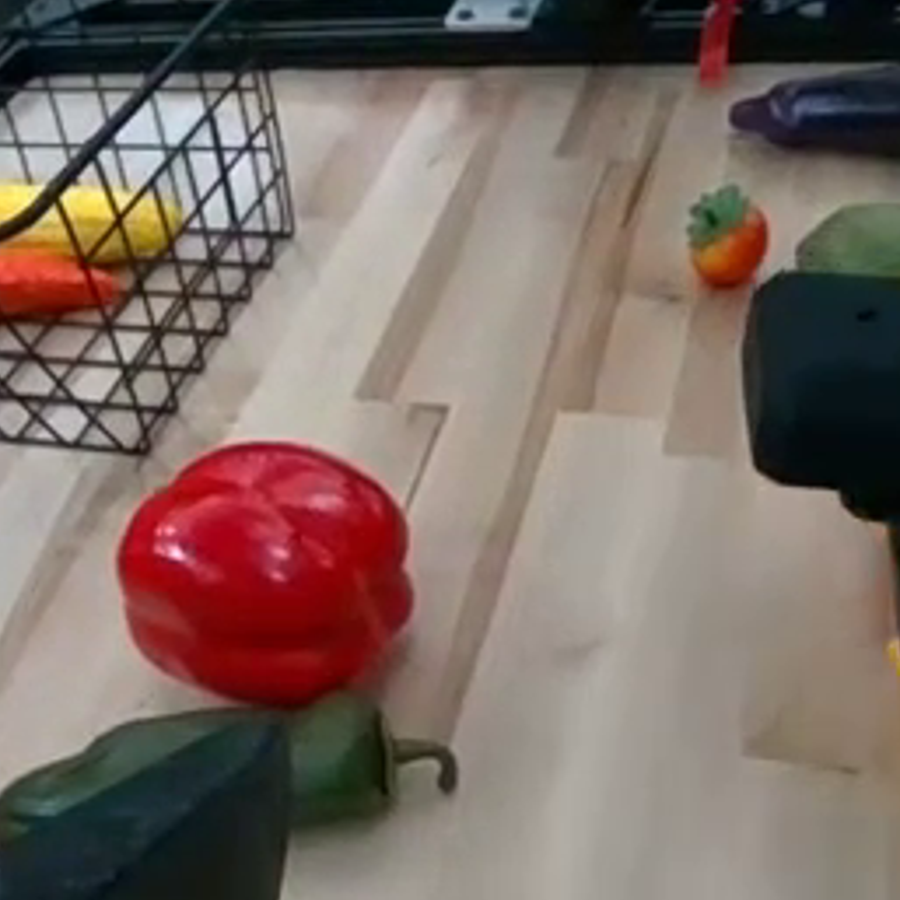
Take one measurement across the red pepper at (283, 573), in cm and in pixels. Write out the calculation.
True size ≈ 8.3 cm
Endpoints: (123, 589), (405, 561)
Size in pixels = √((405 − 123)² + (589 − 561)²) = 283 px
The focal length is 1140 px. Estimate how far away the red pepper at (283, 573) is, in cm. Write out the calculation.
Distance = focal length × true size / size in pixels = 1140 × 8.3 / 283 = 33.4 cm
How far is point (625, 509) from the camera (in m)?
0.41
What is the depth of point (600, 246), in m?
0.52
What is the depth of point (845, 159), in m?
0.54
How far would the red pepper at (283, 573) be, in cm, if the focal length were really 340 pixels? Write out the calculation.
Distance = focal length × true size / size in pixels = 340 × 8.3 / 283 = 10.0 cm
